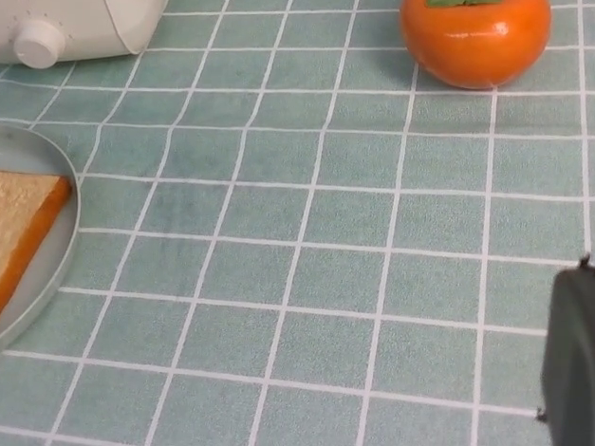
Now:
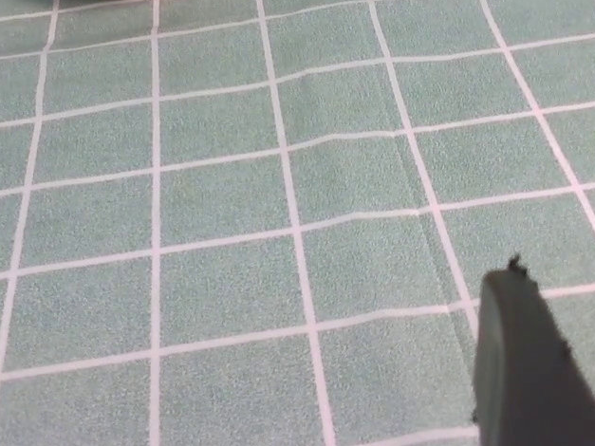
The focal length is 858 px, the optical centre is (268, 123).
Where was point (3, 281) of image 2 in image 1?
[371, 320]
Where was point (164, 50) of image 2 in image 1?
[498, 150]
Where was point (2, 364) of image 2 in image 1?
[370, 384]
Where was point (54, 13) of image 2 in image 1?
[412, 94]
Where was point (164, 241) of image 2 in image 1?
[487, 320]
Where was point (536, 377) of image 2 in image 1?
on the gripper
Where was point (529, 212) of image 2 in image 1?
out of view
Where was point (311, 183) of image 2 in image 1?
out of view
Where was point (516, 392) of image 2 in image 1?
on the gripper
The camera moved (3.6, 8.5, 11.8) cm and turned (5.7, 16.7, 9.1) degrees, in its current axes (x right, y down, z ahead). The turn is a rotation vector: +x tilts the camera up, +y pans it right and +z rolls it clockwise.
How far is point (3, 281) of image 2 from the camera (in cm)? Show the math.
Same point in image 1: (371, 320)
Lens distortion: small
Corrected for the turn = (371, 320) rotated by (-5.7, -16.7, -9.1) degrees = (157, 414)
Parallax in x = 157 - 3 = 154 px
Pixels from centre = 157 - 268 = -111 px
Depth = (focal length * move right - pixels from centre * move ahead) / parallax = (858 * 3.6 - (-111) * 11.8) / 154 = (3088.8 - (-1309.8)) / 154 = 4398.6 / 154 = 28.6 cm
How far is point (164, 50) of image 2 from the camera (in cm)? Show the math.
Same point in image 1: (498, 150)
Lens distortion: small
Corrected for the turn = (498, 150) rotated by (-5.7, -16.7, -9.1) degrees = (252, 218)
Parallax in y = 218 - 50 = 168 px
Pixels from centre = 218 - 123 = 95 px
Depth = (focal length * move down - pixels from centre * move ahead) / parallax = (858 * 8.5 - 95 * 11.8) / 168 = (7293 - 1121) / 168 = 6172 / 168 = 36.7 cm
